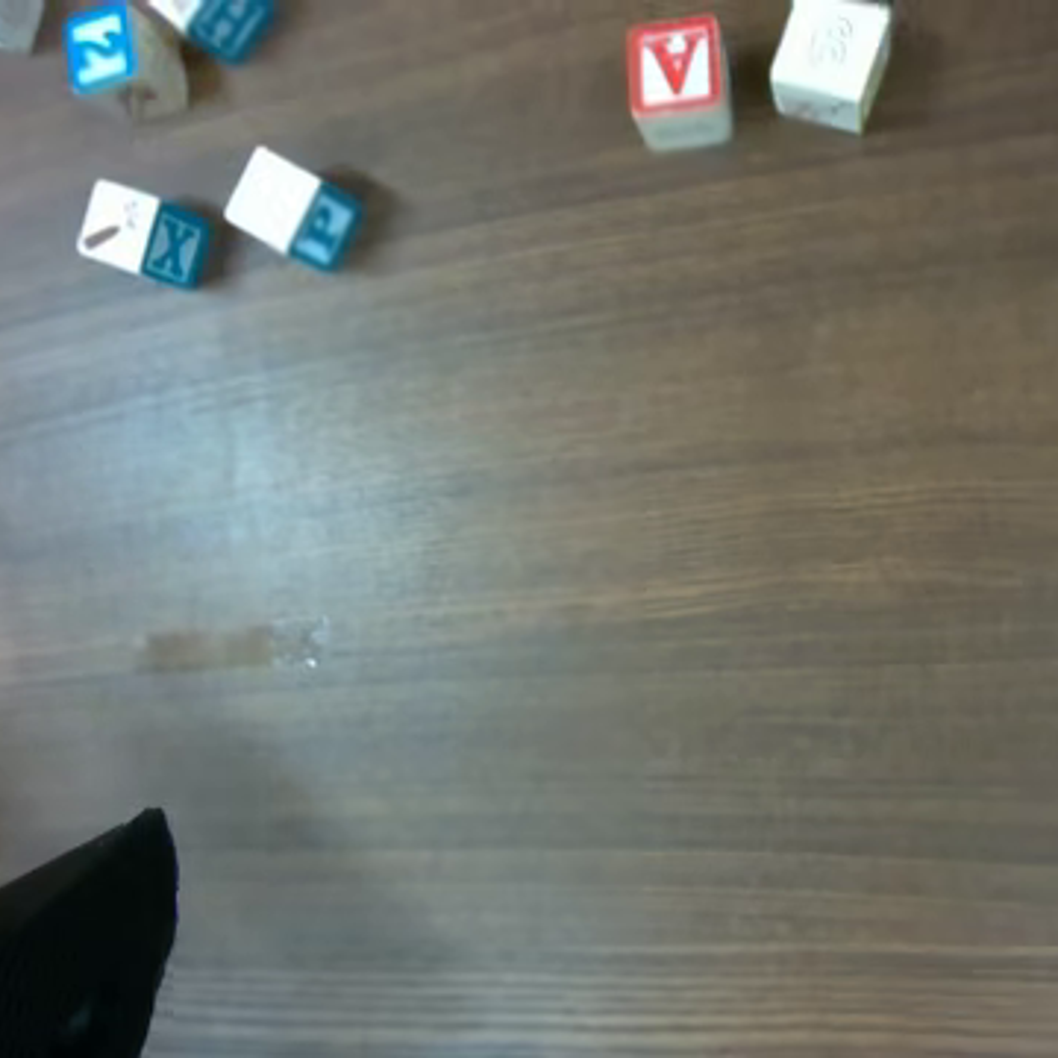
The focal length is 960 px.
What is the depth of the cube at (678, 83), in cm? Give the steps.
Actual size ≈ 3.3 cm
Edges: (629, 89), (728, 78)
Apparent size = √((728 - 629)² + (89 - 78)²) = 100 px
Distance = focal length × actual size / apparent size = 960 × 3.3 / 100 = 31.7 cm
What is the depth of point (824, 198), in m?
0.33
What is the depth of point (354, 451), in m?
0.37
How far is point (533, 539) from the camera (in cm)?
35.3
